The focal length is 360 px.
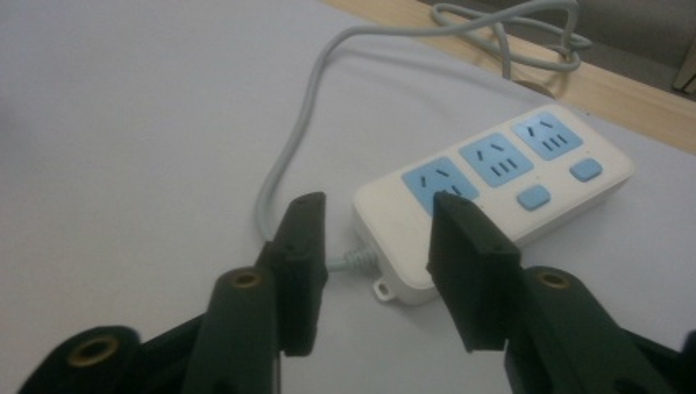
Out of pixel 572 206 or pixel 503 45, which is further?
pixel 503 45

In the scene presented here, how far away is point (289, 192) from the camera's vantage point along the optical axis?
244 mm

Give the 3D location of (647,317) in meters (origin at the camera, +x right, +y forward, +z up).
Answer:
(0.165, 0.195, -0.066)

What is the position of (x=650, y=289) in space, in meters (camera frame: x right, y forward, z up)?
(0.174, 0.203, -0.053)

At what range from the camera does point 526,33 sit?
0.379 meters

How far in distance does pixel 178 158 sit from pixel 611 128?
32.8cm

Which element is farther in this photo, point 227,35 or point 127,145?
point 227,35

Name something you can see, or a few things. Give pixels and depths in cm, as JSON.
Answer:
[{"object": "white power strip", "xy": [499, 192], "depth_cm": 20.5}]

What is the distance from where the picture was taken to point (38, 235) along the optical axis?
0.753 ft

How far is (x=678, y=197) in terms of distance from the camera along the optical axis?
23.6cm

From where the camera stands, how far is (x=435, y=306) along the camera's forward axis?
0.654 feet

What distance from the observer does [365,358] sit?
185 millimetres

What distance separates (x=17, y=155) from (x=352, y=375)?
293 mm

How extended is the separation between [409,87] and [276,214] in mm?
157

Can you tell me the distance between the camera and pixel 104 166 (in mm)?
260

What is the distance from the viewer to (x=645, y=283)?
8.07 inches

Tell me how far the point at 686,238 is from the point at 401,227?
0.601 ft

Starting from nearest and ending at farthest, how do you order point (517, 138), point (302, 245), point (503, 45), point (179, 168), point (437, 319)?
point (302, 245)
point (437, 319)
point (517, 138)
point (179, 168)
point (503, 45)
